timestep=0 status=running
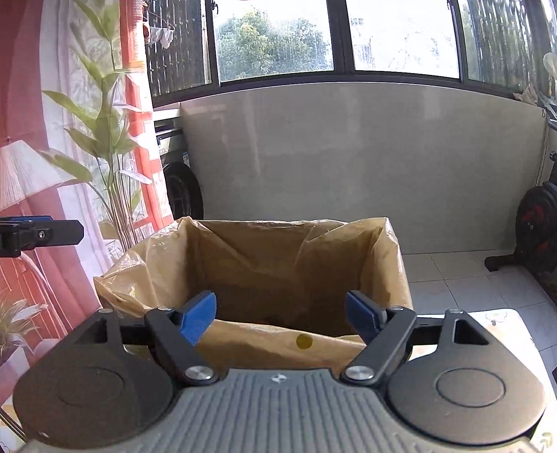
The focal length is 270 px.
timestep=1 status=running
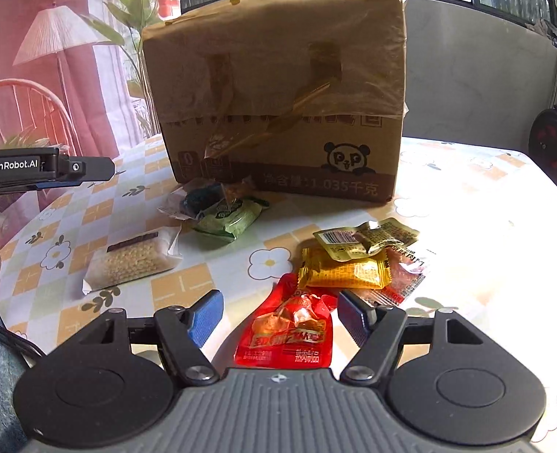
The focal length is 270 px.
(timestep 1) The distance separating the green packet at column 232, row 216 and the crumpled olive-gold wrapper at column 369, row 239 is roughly 12.9 centimetres.
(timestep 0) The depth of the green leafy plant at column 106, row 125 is 56.8 centimetres.
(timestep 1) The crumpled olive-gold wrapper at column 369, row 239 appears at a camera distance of 22.2 centimetres.
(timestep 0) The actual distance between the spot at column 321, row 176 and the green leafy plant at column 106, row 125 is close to 108.4 centimetres.
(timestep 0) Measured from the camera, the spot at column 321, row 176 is 141.8 centimetres away.
